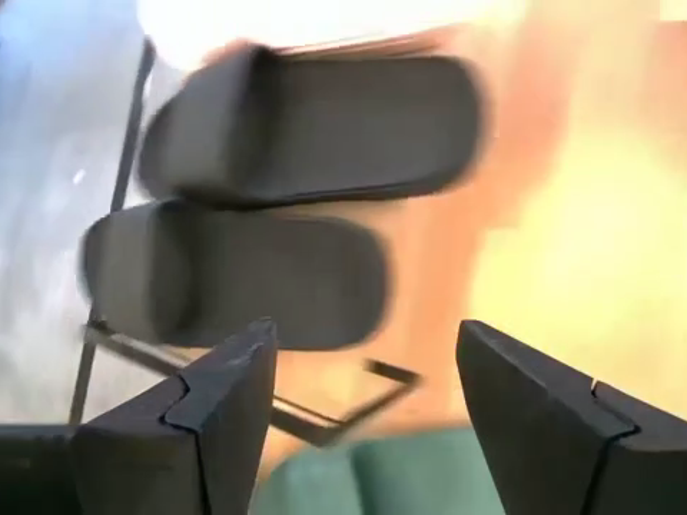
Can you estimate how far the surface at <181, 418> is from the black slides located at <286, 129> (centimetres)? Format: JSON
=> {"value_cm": 22.6}
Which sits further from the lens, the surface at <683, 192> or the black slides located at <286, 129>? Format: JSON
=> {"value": "surface at <683, 192>"}
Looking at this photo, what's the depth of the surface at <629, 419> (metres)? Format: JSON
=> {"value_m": 0.064}
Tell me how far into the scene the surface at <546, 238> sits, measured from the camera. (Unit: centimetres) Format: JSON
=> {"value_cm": 36.6}
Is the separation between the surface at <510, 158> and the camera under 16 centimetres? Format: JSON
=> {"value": false}
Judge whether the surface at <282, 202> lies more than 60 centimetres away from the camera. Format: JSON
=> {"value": false}
